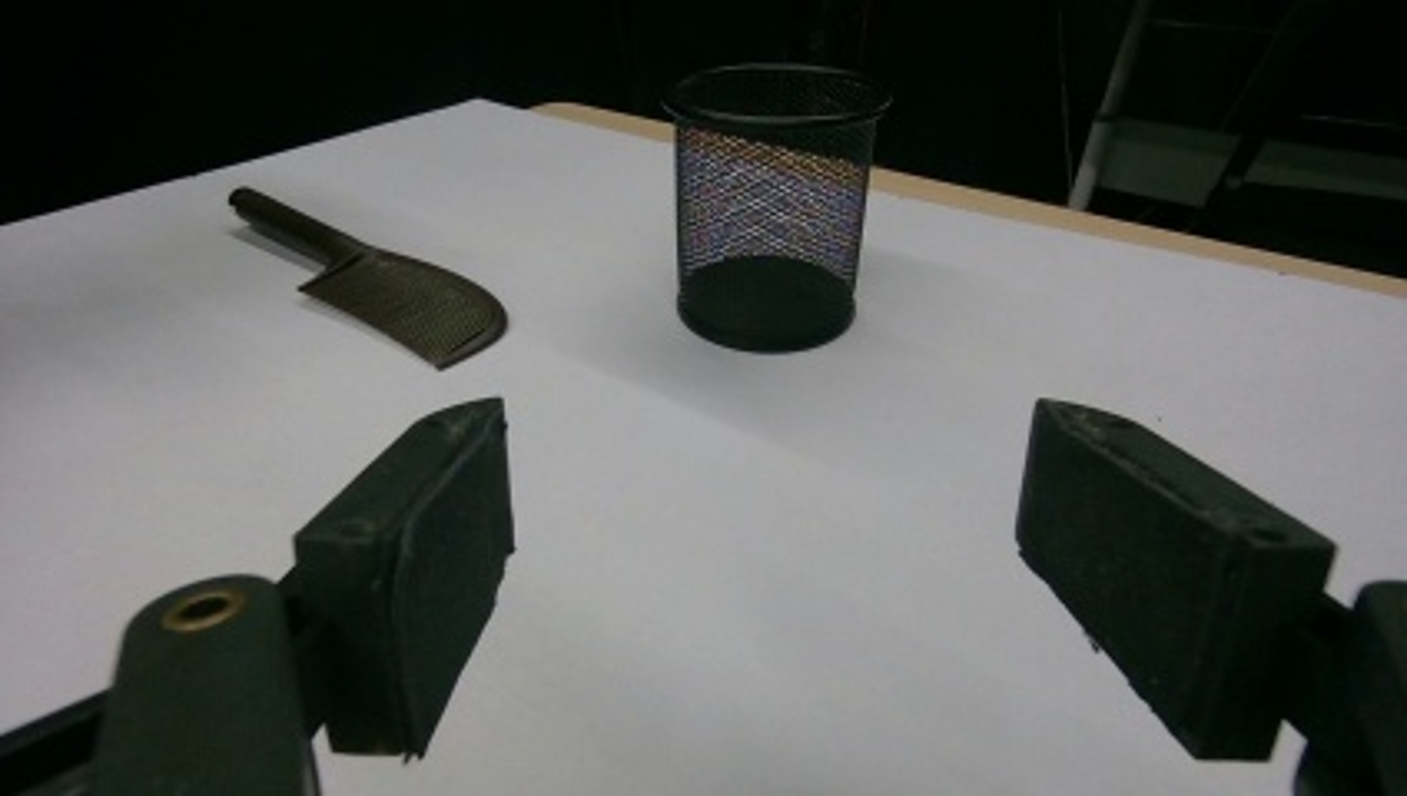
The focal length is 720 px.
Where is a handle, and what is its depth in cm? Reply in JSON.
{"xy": [323, 243], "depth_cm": 36.7}
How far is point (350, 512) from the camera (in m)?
0.068
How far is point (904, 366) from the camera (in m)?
0.301
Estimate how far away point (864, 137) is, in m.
0.270
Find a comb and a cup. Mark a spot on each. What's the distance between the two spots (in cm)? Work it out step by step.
Comb: pixel (413, 300), depth ≈ 33.4 cm
Cup: pixel (774, 121), depth ≈ 24.9 cm
Gap in the image plane ≈ 16.7 cm
Depth gap = 33.4 - 24.9 = 8.5 cm
Straight-line distance = √(gap in the image plane² + depth gap²) = √(16.7² + 8.5²) = 18.7 cm
